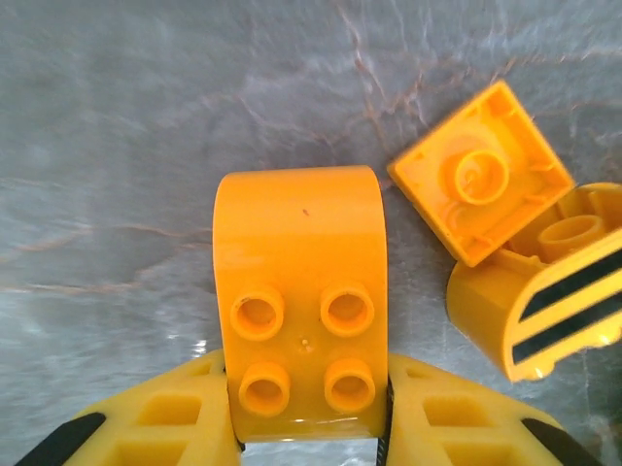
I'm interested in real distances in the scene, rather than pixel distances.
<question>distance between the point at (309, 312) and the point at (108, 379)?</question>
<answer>2.9 in</answer>
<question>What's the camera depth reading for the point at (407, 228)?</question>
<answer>4.1 in</answer>
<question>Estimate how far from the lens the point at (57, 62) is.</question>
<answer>3.8 in</answer>
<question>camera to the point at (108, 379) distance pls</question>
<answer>4.3 in</answer>
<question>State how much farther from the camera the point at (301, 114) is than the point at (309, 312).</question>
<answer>1.1 in</answer>
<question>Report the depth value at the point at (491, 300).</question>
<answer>3.3 in</answer>
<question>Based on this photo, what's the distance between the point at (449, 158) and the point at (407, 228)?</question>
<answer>0.9 in</answer>
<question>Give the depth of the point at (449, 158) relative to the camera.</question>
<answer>3.6 in</answer>
